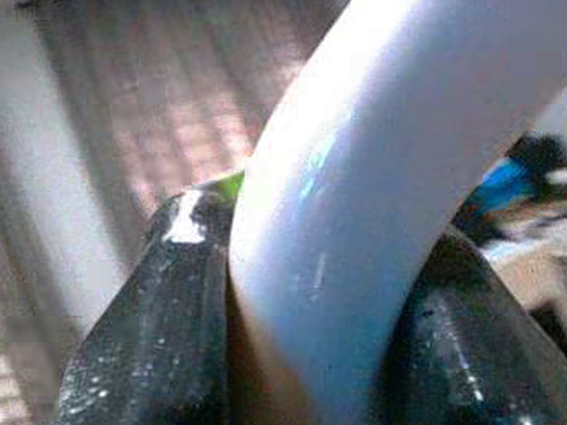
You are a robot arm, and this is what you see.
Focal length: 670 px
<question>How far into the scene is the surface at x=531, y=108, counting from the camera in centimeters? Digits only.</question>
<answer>6.8</answer>
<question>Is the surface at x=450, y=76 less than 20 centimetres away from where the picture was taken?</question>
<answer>Yes.</answer>
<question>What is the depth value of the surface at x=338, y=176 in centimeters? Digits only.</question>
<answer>6.6</answer>
